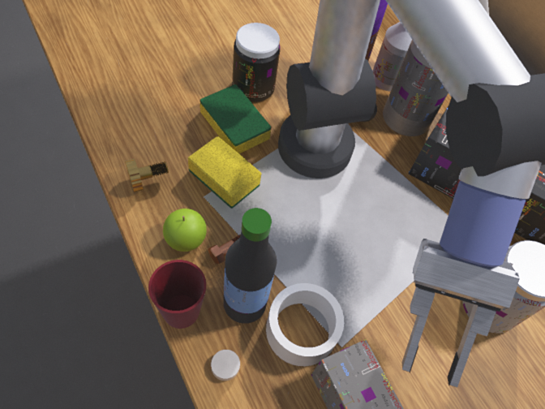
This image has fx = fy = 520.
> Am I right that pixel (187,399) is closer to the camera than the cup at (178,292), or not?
no
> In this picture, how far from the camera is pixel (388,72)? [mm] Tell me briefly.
Depth: 929 millimeters.
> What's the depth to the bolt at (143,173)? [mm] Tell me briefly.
783 millimeters or so.
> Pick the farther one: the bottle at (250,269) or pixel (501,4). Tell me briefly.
Pixel (501,4), it's more distant.
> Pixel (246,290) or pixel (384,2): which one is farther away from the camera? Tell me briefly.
It would be pixel (384,2).
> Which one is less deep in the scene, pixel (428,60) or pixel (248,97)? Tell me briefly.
Pixel (428,60) is nearer.
